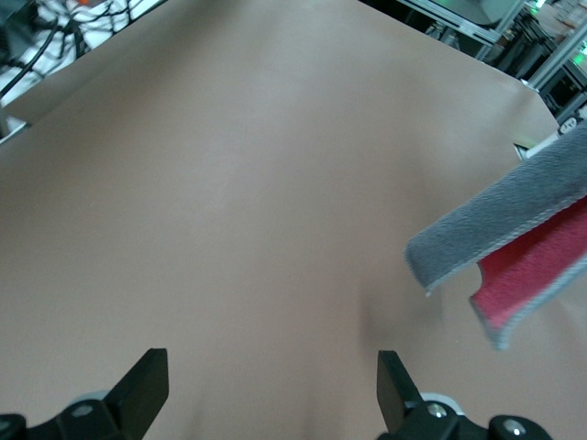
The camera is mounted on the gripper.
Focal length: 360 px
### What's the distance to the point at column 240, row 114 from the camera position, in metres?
Close to 0.609 m.

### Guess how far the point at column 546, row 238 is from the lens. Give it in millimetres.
277 mm.

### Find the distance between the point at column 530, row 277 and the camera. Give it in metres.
0.277 m.

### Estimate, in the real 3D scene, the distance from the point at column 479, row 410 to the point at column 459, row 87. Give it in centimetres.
The distance is about 98.8 cm.

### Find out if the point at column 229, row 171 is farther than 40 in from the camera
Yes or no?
no

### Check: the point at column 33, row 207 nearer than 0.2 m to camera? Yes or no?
no

